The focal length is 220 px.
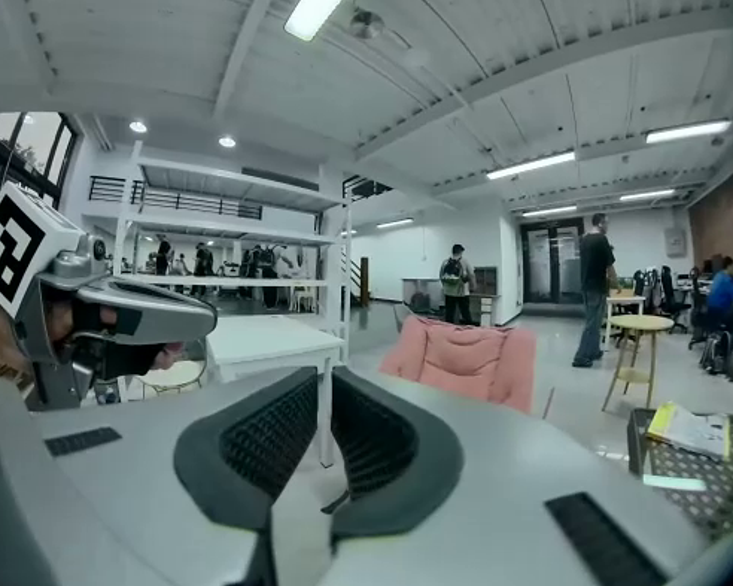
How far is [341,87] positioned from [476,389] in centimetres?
265.0

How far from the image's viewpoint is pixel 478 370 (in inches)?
40.48

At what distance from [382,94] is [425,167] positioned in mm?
1924

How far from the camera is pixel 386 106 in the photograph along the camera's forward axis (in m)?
2.032

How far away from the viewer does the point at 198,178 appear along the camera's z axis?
1.396 metres

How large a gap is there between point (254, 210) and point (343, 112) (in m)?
6.563

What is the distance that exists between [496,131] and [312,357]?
132.83 inches

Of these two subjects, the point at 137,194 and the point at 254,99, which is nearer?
the point at 254,99

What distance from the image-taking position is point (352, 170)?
10.134 ft

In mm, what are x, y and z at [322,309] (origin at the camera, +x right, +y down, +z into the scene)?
(-534, 209, 2760)

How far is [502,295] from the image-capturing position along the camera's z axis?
4.785 m

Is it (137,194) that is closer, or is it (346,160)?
(346,160)

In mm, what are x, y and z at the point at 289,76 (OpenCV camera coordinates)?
(-643, -2025, 1461)

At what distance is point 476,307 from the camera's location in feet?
15.937

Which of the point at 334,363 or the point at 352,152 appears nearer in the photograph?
the point at 334,363

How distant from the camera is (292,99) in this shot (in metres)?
1.782

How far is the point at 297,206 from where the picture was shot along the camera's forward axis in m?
2.410

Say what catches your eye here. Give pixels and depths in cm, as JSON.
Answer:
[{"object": "armchair", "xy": [462, 358], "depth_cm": 107.9}]
